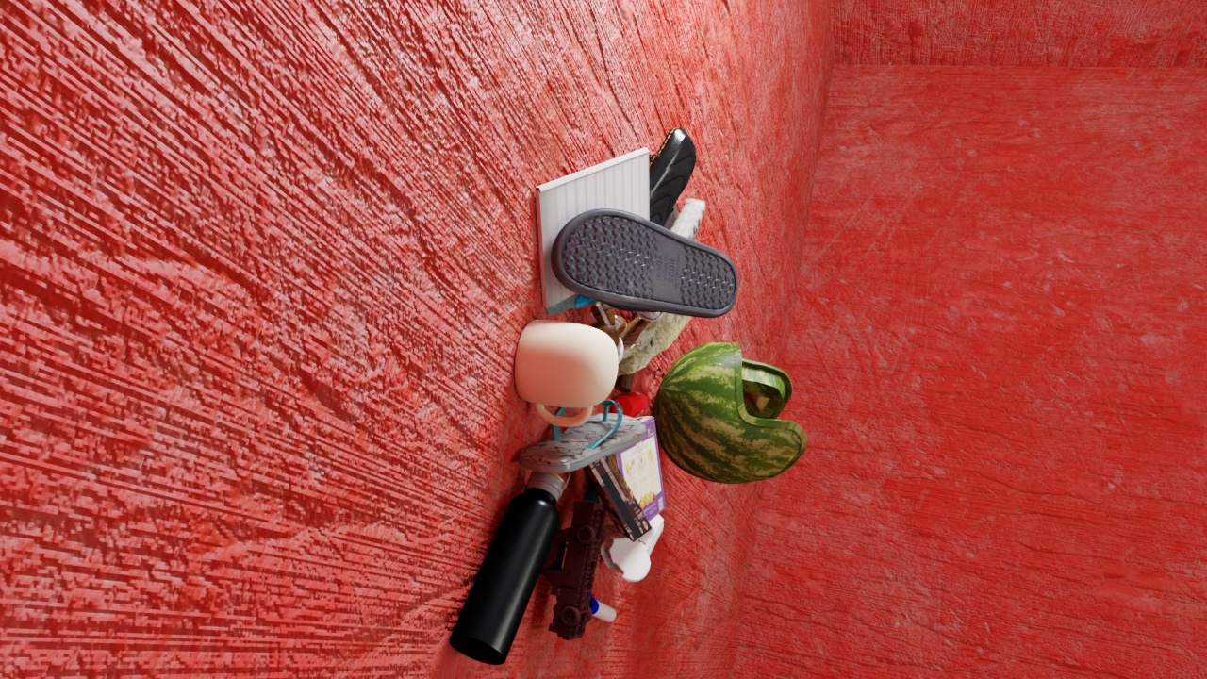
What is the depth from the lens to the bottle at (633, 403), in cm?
133.5
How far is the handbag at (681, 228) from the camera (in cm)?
126.8
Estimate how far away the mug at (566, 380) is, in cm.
97.5
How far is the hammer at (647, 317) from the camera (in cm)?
134.7
